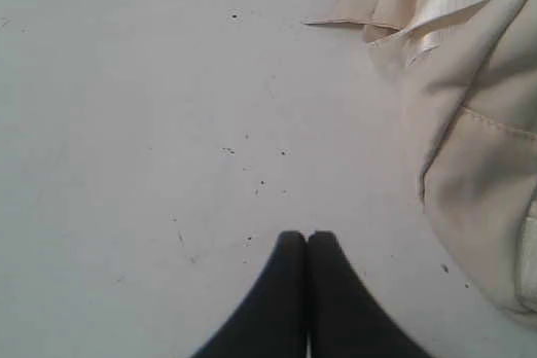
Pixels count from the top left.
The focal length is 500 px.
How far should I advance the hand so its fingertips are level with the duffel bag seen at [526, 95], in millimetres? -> about 102mm
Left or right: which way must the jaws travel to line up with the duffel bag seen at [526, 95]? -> right
